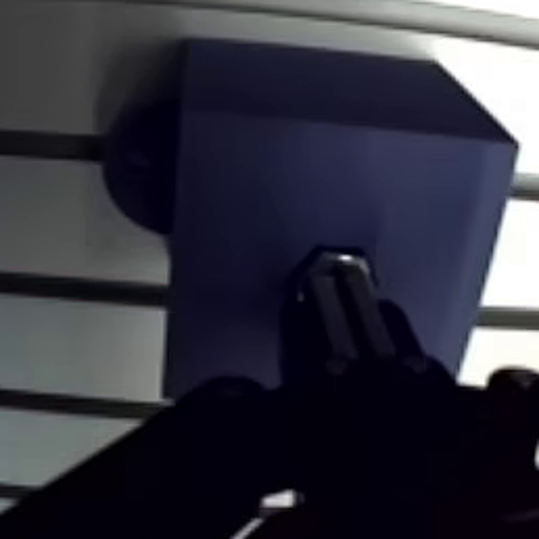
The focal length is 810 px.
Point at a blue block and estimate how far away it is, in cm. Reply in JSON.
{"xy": [345, 153], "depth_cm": 16.6}
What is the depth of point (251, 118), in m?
0.163
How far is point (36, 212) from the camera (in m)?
0.251
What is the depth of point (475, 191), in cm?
16.9
